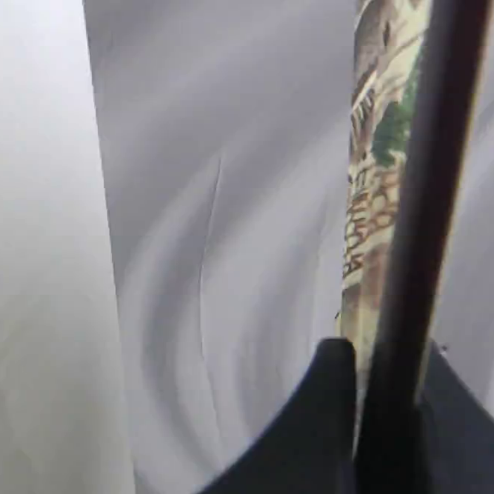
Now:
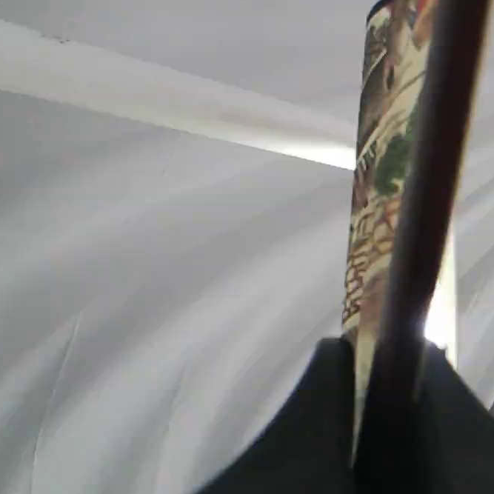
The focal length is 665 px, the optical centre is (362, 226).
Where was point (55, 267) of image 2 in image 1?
[193, 104]
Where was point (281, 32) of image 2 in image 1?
out of view
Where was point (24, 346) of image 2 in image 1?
[176, 186]
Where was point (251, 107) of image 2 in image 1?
out of view
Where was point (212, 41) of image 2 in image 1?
out of view
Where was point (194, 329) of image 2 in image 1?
[334, 158]
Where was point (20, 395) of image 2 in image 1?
[178, 234]
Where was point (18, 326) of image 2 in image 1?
[167, 167]
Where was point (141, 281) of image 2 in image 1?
[277, 111]
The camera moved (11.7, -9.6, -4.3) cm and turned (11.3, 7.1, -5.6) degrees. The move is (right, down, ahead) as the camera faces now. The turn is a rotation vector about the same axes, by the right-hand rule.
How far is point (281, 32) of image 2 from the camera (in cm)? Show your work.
In image 1: out of view, so can't triangulate
Depth by eye ≈ 111.3 cm
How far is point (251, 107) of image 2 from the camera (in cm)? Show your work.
In image 1: out of view, so can't triangulate
Depth by eye ≈ 32.8 cm
